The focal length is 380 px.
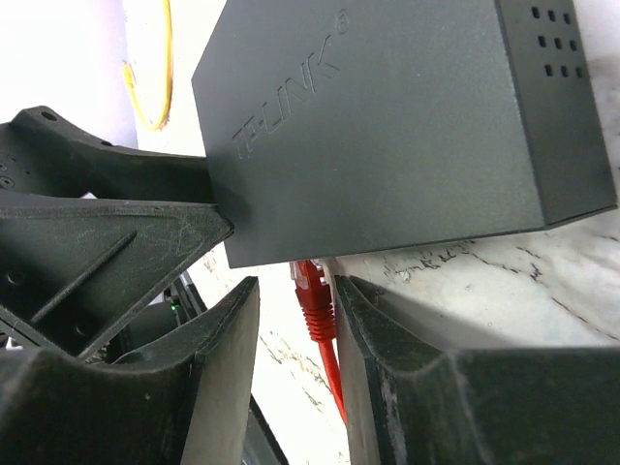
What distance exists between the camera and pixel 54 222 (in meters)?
0.139

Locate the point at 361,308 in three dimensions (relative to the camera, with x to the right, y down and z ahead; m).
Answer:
(0.014, 0.020, 0.105)

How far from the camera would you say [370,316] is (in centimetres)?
9.9

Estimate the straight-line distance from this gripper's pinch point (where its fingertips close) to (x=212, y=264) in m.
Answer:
0.184

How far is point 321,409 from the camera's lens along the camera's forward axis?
190 mm

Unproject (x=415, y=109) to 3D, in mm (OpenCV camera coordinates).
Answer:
(19, -23, 71)

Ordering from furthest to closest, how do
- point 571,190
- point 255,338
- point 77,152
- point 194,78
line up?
point 77,152
point 194,78
point 255,338
point 571,190

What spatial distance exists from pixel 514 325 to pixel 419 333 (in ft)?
0.110

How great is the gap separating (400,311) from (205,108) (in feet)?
0.398

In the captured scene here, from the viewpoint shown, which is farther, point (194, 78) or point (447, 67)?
point (194, 78)

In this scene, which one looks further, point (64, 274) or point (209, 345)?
point (64, 274)

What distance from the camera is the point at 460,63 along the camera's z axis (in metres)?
0.061

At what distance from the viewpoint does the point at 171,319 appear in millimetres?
419

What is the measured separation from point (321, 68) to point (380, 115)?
2.5 centimetres

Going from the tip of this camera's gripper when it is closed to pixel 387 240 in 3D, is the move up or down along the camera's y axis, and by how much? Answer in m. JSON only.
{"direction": "up", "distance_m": 0.018}

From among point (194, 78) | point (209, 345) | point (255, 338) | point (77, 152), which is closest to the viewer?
point (209, 345)

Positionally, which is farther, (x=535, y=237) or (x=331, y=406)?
(x=331, y=406)

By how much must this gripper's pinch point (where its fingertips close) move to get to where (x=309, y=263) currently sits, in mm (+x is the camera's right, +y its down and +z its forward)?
(5, -9, -5)

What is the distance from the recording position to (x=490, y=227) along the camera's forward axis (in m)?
0.063

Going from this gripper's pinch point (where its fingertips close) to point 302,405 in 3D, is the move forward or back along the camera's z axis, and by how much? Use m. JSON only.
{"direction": "forward", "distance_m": 0.059}

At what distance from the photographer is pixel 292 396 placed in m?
0.219

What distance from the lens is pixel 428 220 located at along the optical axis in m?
0.074

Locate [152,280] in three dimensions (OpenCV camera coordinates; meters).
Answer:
(-0.064, 0.018, 0.152)

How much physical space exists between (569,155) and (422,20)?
0.034m

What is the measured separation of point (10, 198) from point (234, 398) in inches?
4.42

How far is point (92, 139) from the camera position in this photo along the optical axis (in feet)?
0.675

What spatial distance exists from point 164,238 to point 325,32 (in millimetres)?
96
